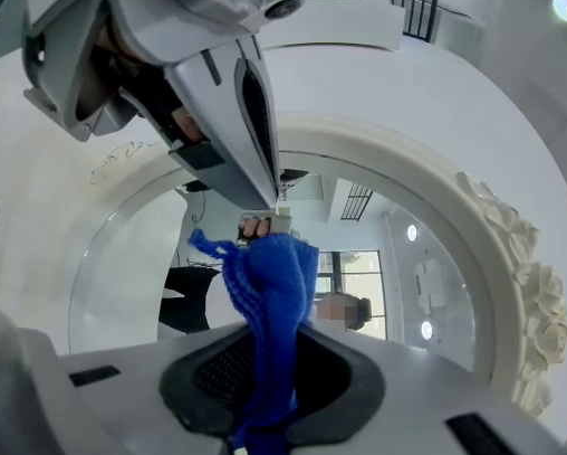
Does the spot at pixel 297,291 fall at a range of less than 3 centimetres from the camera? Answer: No
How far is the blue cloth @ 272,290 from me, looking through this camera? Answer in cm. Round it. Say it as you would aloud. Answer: Eight centimetres
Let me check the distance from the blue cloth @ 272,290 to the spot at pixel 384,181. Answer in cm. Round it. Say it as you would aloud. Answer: Seventeen centimetres
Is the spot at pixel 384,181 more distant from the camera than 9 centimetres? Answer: Yes
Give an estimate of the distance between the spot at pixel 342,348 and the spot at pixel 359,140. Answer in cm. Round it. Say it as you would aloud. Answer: Eighteen centimetres
